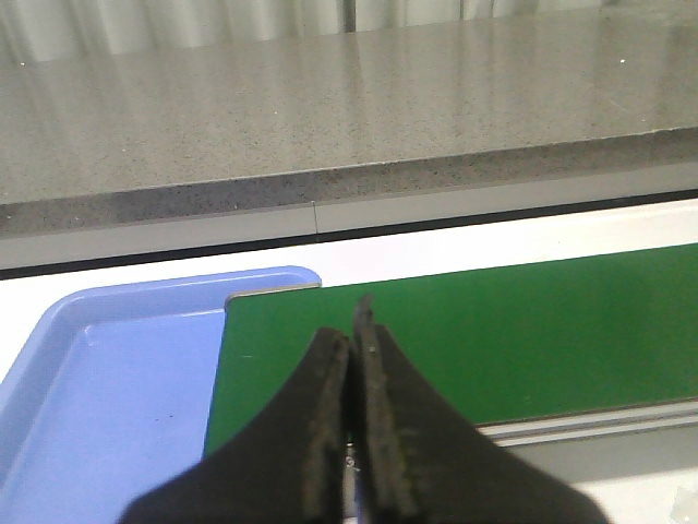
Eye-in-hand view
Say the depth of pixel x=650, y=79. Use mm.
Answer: 709 millimetres
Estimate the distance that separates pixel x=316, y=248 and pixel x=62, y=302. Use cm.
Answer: 25.5 centimetres
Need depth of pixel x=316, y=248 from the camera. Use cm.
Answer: 60.5 centimetres
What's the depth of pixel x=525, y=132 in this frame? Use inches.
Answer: 23.5 inches
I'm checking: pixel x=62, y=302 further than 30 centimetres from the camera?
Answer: yes
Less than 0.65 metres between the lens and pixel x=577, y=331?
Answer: yes
